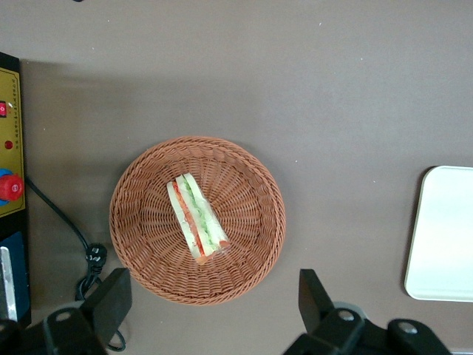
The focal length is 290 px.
Between the slices and the basket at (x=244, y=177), my fingertips are closest to the slices.
